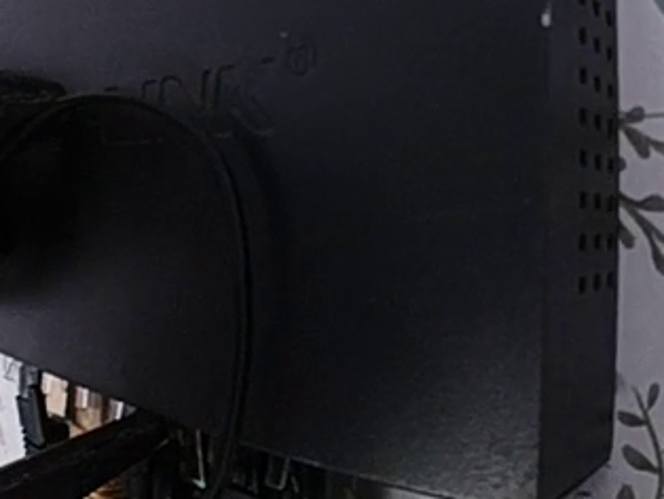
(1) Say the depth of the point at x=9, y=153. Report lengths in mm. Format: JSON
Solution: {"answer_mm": 136}
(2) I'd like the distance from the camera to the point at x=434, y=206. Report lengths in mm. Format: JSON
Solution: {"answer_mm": 79}
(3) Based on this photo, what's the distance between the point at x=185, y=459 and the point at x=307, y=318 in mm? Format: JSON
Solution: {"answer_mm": 47}
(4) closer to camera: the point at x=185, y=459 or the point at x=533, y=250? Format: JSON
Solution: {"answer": "point at x=533, y=250"}
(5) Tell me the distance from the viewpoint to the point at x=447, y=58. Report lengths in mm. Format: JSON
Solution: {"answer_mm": 78}
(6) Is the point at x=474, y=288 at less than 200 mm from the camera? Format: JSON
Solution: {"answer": true}
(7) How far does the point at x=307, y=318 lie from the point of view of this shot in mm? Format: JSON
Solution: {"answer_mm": 91}
